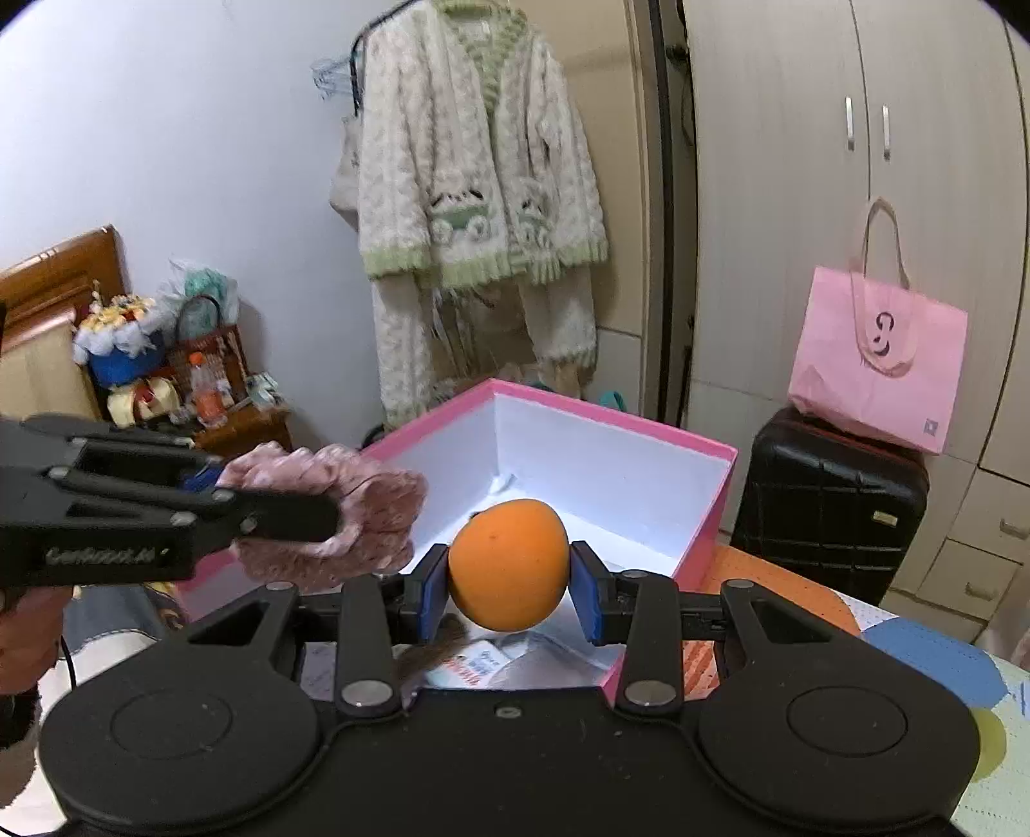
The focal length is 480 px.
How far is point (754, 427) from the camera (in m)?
0.95
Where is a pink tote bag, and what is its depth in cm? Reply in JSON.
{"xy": [877, 361], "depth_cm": 62.8}
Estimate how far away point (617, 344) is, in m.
1.23
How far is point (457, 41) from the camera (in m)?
0.70
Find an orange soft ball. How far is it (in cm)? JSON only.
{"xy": [509, 556], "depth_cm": 12.6}
